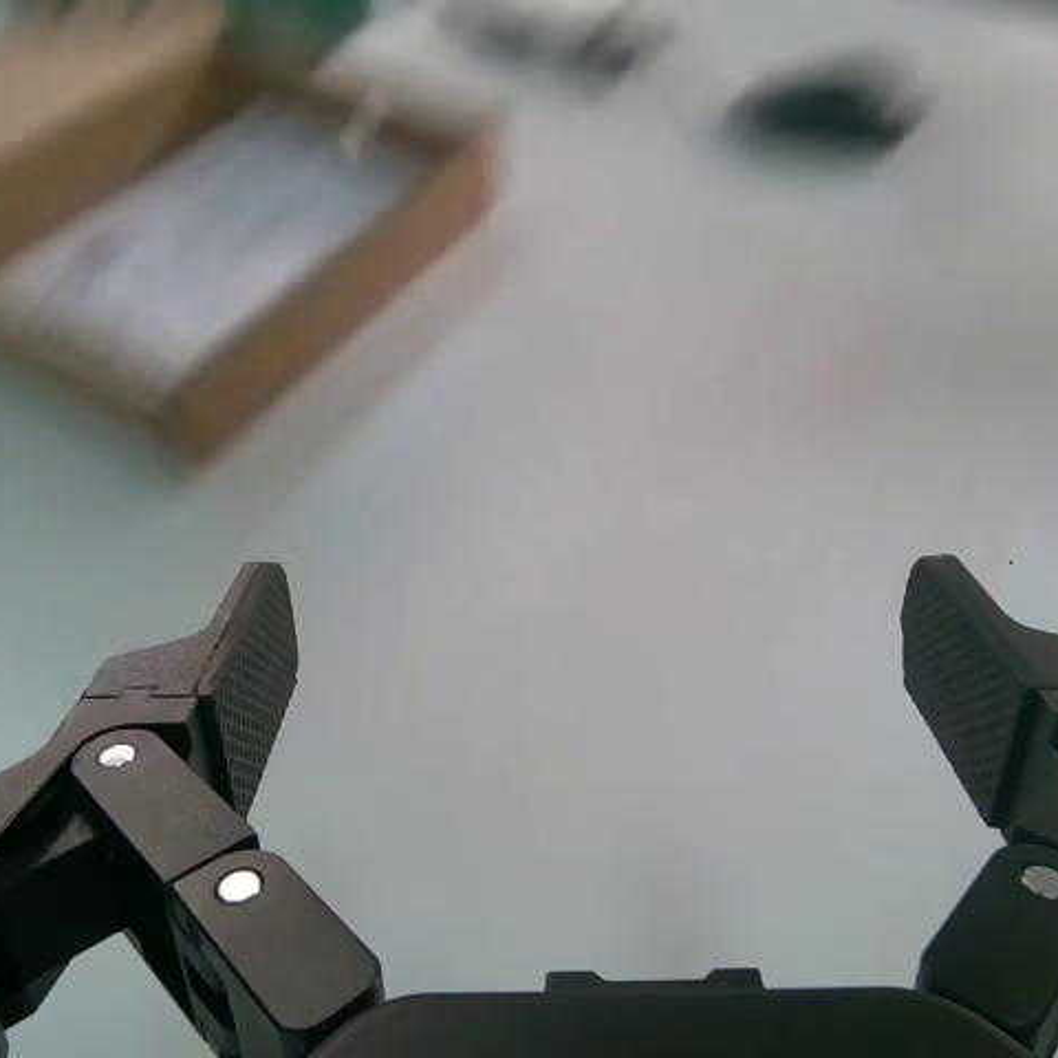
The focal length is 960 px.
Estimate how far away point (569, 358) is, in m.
0.438
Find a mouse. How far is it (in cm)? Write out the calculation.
Pixel: (834, 104)
Edge pixels: (732, 104), (915, 104)
Size in pixels = 915 − 732 = 183 px
Real size ≈ 11.7 cm
Distance from the camera = focal length × real size / size in pixels = 960 × 11.7 / 183 = 61.4 cm
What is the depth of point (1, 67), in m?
0.494
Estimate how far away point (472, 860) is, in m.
0.306
